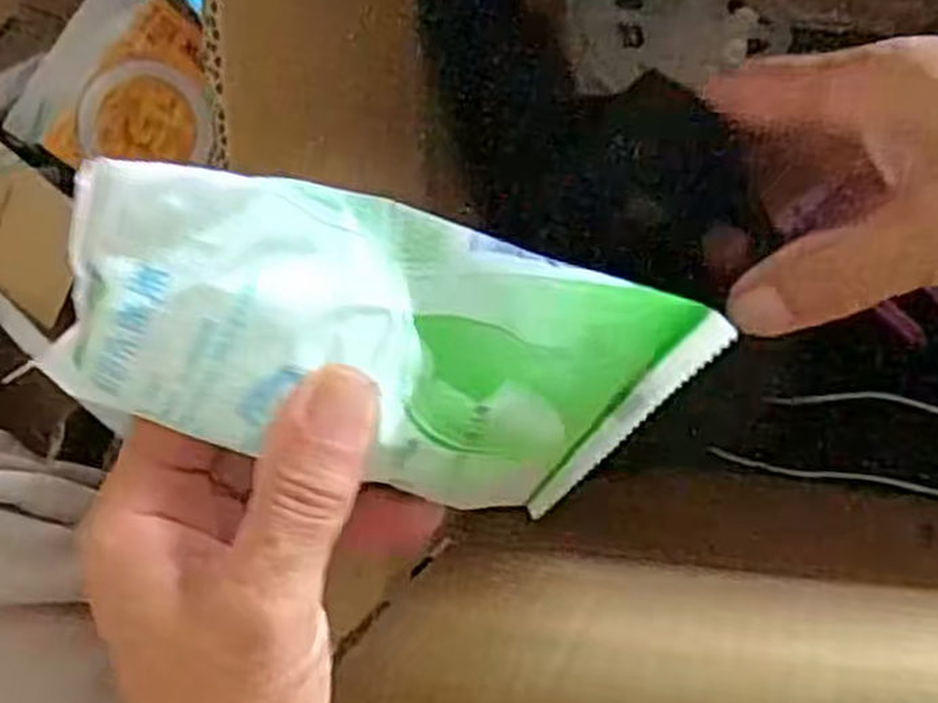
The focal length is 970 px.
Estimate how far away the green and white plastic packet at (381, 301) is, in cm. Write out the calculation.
Edges: (73, 184), (723, 353)
Actual span ≈ 16.3 cm
Span in the image = √((723 - 73)² + (353 - 184)²) = 672 px
Depth = focal length · actual span / span in the image = 970 · 16.3 / 672 = 23.5 cm
